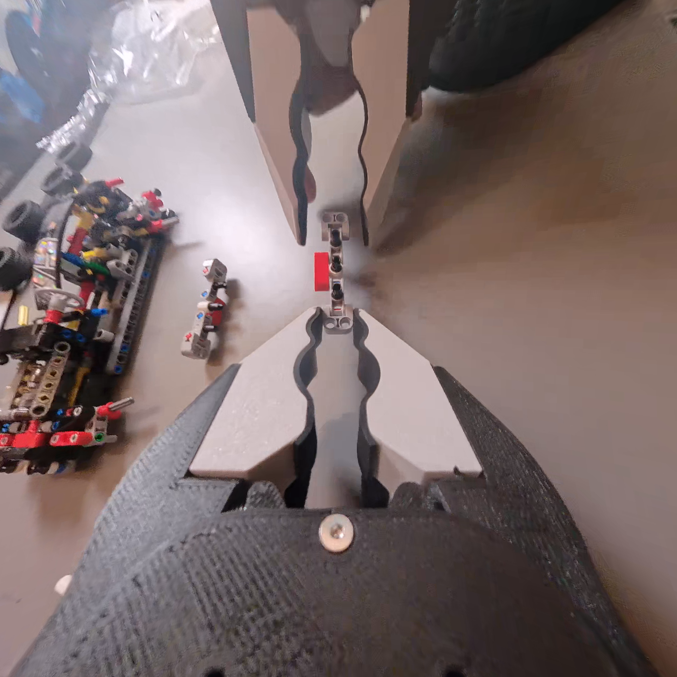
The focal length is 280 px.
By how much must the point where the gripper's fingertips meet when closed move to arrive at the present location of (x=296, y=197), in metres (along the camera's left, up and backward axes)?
(0.023, 0.065, -0.007)

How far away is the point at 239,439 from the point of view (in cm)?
7.1

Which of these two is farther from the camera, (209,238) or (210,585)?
(209,238)

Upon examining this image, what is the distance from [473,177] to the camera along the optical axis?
7.19 inches

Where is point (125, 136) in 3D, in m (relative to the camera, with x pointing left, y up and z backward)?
(0.265, 0.251, -0.353)

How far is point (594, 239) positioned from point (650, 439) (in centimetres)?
9.8

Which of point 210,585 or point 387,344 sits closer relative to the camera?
point 210,585

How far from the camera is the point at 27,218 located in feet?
1.01

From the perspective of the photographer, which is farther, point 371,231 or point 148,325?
point 148,325

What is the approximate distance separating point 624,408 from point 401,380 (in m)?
0.11

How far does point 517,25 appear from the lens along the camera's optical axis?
0.621ft

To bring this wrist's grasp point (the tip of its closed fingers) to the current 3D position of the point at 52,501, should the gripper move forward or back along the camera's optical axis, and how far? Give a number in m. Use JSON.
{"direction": "forward", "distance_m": 0.038}

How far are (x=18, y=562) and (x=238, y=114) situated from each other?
1.325 feet

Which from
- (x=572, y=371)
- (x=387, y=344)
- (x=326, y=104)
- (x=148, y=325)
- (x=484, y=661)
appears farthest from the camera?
(x=148, y=325)

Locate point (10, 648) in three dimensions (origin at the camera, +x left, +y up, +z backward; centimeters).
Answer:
(18.7, -17.7, -16.2)

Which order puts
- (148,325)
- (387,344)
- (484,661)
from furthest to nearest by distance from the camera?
(148,325)
(387,344)
(484,661)

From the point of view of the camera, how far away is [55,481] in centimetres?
19.6

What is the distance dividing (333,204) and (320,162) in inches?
1.96

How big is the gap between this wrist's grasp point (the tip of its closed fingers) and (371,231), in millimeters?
55

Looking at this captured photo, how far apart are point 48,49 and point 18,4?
0.131ft

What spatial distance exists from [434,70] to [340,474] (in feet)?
0.94

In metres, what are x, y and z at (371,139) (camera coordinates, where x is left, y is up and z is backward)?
(-0.016, 0.099, -0.142)

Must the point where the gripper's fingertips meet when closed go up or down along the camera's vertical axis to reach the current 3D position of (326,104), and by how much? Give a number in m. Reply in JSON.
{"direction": "up", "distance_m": 0.138}

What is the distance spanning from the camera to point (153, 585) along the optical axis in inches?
1.73

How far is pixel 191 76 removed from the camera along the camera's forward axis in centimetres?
35.5

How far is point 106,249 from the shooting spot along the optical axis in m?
0.23

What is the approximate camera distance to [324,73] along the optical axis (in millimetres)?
166
